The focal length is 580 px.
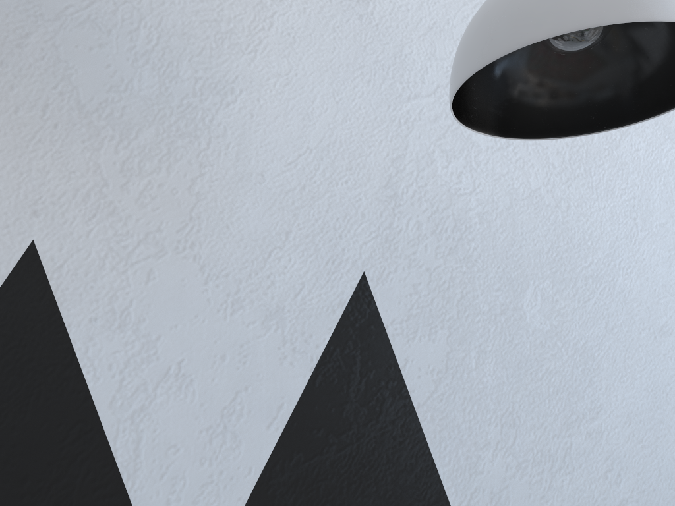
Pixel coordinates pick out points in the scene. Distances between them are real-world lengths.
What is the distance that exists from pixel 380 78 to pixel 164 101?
9.6 inches

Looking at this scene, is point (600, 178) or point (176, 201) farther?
point (600, 178)

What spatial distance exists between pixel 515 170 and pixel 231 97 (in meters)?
0.35

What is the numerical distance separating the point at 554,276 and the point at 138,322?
0.48 metres

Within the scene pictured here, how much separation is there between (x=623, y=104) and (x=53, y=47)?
1.74 ft

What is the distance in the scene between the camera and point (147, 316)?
547mm

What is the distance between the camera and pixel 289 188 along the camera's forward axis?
0.61 metres

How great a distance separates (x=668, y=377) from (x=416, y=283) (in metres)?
0.37

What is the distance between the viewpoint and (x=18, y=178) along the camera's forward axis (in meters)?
0.53

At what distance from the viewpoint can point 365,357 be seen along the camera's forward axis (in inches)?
24.2

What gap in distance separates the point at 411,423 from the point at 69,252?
14.9 inches

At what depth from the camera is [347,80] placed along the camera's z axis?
654mm

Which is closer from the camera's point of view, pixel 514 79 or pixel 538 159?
pixel 514 79

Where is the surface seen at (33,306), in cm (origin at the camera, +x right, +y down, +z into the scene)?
(-27, 4, 52)

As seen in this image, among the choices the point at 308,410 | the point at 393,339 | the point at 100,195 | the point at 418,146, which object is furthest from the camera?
the point at 418,146

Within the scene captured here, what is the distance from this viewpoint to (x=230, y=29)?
0.62m

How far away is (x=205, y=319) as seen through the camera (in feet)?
1.85

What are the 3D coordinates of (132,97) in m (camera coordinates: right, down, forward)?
(-0.20, -0.16, 0.57)

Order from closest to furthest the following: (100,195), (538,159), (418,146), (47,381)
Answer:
(47,381) < (100,195) < (418,146) < (538,159)

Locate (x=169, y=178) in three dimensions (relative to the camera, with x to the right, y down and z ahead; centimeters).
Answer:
(-17, -8, 57)

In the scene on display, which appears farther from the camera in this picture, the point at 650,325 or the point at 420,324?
the point at 650,325

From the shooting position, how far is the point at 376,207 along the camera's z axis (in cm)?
64

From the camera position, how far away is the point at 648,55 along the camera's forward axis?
497 mm
